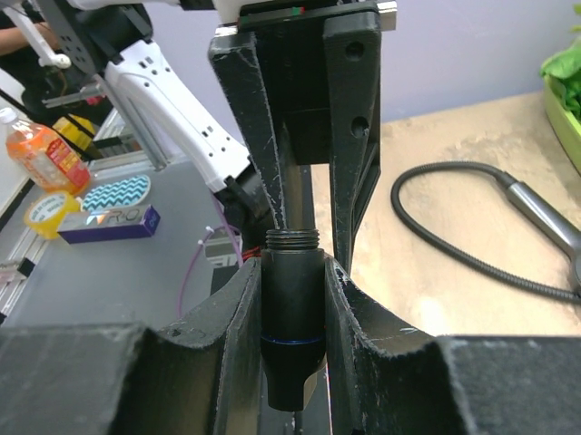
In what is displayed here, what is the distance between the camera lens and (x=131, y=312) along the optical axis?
553 millimetres

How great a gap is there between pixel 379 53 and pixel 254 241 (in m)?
0.438

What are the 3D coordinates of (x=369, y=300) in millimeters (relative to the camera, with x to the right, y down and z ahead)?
(20, 21, 97)

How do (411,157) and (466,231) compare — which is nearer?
(466,231)

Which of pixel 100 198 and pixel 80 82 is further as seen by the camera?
pixel 80 82

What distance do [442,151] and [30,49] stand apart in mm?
1473

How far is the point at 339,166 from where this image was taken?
16.9 cm

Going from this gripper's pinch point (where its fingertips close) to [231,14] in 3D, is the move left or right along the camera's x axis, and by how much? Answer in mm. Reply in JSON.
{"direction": "left", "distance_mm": 28}

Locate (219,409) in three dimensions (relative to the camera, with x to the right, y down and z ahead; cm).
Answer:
(-1.4, 3.3, 6.3)

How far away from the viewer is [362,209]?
0.208 meters

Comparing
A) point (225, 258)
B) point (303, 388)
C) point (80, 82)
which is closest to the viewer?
point (303, 388)

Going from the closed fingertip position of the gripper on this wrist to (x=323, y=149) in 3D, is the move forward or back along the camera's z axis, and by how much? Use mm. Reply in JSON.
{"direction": "forward", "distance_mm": 65}

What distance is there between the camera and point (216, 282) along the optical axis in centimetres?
55.4

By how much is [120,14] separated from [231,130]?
1.283 feet

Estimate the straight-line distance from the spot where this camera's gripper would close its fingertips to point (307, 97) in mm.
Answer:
87

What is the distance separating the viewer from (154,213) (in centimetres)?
66.3

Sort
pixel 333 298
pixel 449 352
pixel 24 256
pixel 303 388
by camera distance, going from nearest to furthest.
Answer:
pixel 449 352
pixel 333 298
pixel 303 388
pixel 24 256

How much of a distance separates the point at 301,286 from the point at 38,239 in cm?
80.9

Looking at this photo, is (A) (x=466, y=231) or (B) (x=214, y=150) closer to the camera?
(B) (x=214, y=150)

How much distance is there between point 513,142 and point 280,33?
603 mm

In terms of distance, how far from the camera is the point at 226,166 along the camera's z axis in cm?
46.1

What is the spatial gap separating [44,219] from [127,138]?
0.440m

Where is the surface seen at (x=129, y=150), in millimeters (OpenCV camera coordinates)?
(-517, -222, 1089)

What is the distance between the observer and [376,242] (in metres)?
0.543

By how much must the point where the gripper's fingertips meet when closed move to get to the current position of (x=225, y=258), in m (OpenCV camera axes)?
(-0.116, 0.040, 0.431)

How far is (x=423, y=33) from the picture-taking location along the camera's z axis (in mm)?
635

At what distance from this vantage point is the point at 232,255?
0.583m
